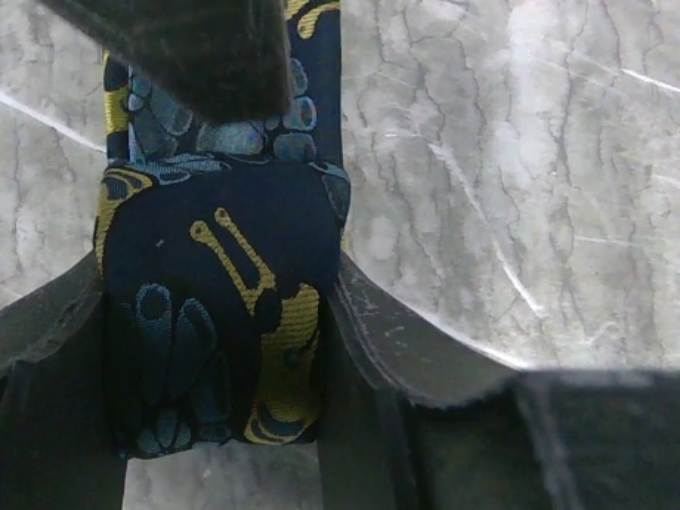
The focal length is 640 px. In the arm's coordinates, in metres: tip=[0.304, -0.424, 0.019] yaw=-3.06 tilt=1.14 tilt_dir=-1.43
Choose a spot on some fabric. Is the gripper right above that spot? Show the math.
Fabric: pixel (225, 195)
Where the gripper would land: (230, 241)
Offset right in the image ≈ 0.007 m
Offset up in the image ≈ 0.001 m
Image right, in the arm's axes = (cos(yaw), sin(yaw)) = (cos(-3.06), sin(-3.06)) = (-0.997, -0.082)
Image up, in the arm's axes = (-sin(yaw), cos(yaw)) = (0.082, -0.997)
Move = offset right × image right + offset up × image up = 0.007 × (-0.997, -0.082) + 0.001 × (0.082, -0.997) = (-0.007, -0.002) m
Goal = tip + move = (0.304, -0.424) + (-0.007, -0.002) = (0.297, -0.426) m
Distance to move = √((-0.007)² + (-0.002)²) = 0.007 m
Lined up (within 0.02 m)? 0.007 < 0.02, so yes
